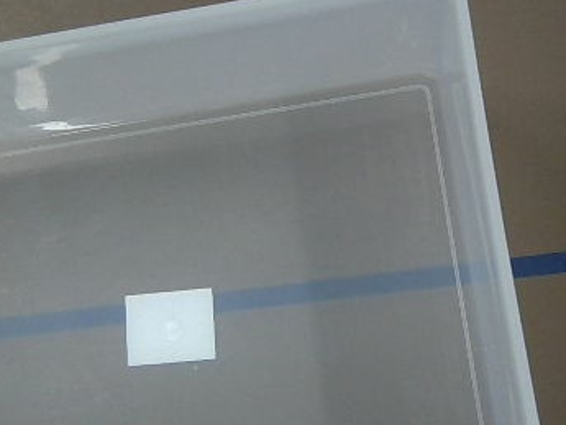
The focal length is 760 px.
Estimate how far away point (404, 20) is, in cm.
32.5
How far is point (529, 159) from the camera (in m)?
0.378
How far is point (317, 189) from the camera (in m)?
0.386
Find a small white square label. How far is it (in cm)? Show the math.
Pixel: (168, 324)
Edge pixels: (126, 330), (213, 323)
Apparent span = √((213 − 126)² + (330 − 323)²) = 87 px
True span ≈ 4.5 cm
Distance = focal length × true span ÷ apparent span = 760 × 4.5 ÷ 87 = 39.3 cm
